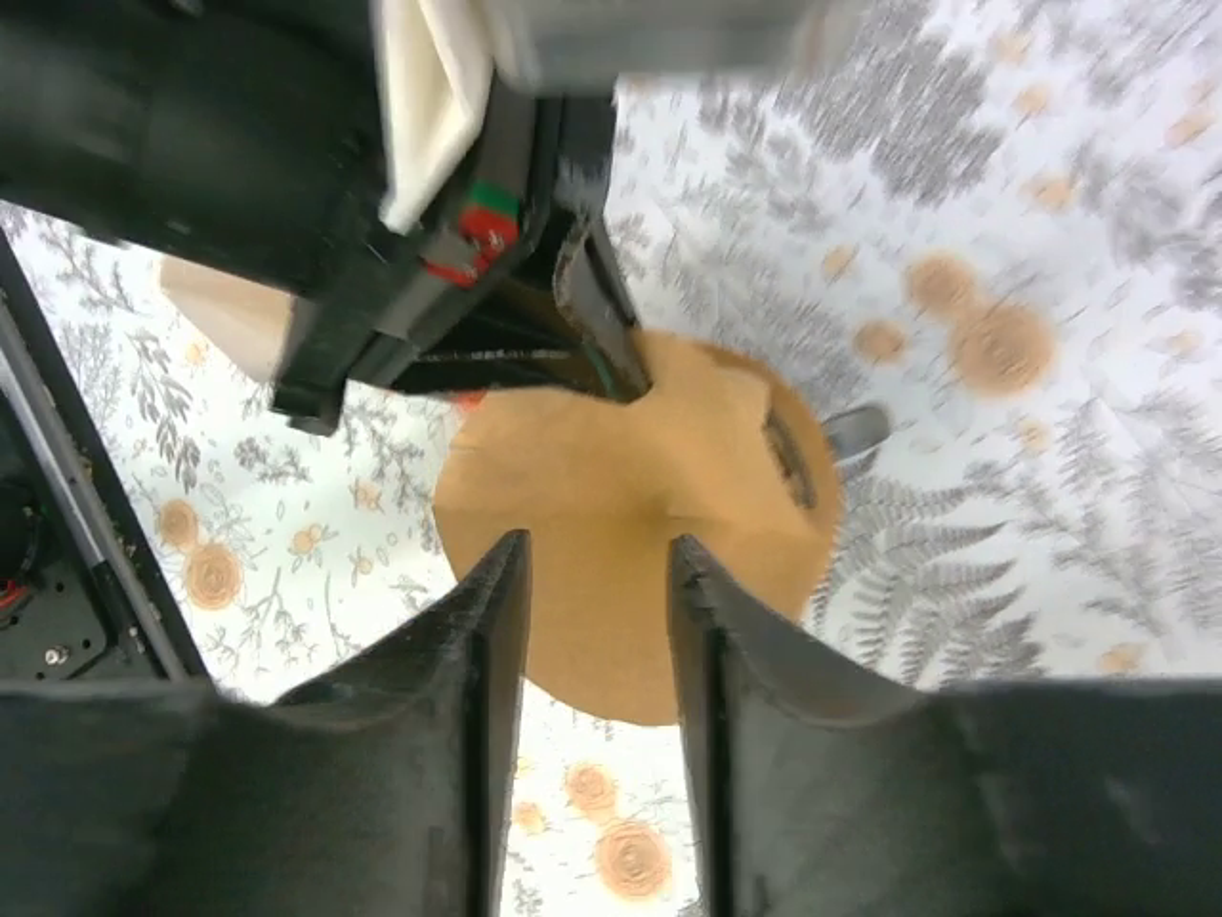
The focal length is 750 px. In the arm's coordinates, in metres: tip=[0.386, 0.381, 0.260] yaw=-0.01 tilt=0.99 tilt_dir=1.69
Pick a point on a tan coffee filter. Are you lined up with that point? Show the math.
Tan coffee filter: at (604, 478)
Spot straight below the gripper: (655, 542)
Gap right in the picture ≈ -0.016 m
Gap up in the picture ≈ 0.021 m
Picture right, in the arm's axes = (cos(yaw), sin(yaw)) = (cos(-0.01), sin(-0.01)) = (1.000, -0.010)
Picture up, in the arm's axes = (-sin(yaw), cos(yaw)) = (0.010, 1.000)
Move = gap right × picture right + gap up × picture up = -0.016 × (1.000, -0.010) + 0.021 × (0.010, 1.000) = (-0.016, 0.021) m
Target = tip + move = (0.386, 0.381) + (-0.016, 0.021) = (0.370, 0.402) m
Length of the move = √((-0.016)² + 0.021²) = 0.026 m
Lined up (within 0.02 m)? 0.026 ≥ 0.02, so no
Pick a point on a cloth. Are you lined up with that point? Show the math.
Cloth: at (961, 230)
Spot straight below the gripper: (655, 542)
Gap right in the picture ≈ 0.136 m
Gap up in the picture ≈ 0.146 m
Picture right, in the arm's axes = (cos(yaw), sin(yaw)) = (cos(-0.01), sin(-0.01)) = (1.000, -0.010)
Picture up, in the arm's axes = (-sin(yaw), cos(yaw)) = (0.010, 1.000)
Move = gap right × picture right + gap up × picture up = 0.136 × (1.000, -0.010) + 0.146 × (0.010, 1.000) = (0.137, 0.145) m
Target = tip + move = (0.386, 0.381) + (0.137, 0.145) = (0.523, 0.526) m
Length of the move = √(0.137² + 0.145²) = 0.199 m
Lined up (within 0.02 m)? 0.199 ≥ 0.02, so no
